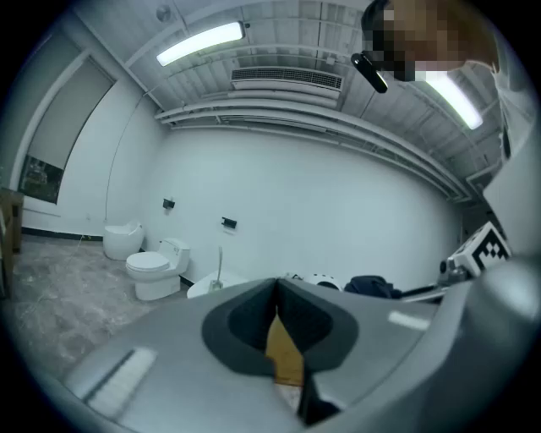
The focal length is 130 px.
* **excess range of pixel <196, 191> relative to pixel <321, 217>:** 0.24 metres
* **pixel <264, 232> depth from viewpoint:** 1.53 metres
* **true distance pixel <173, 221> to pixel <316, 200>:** 2.13 metres
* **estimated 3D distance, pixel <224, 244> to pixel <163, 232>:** 1.17 metres
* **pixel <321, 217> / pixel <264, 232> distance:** 0.72 metres
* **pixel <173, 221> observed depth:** 1.70 metres
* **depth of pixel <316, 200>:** 1.53 metres
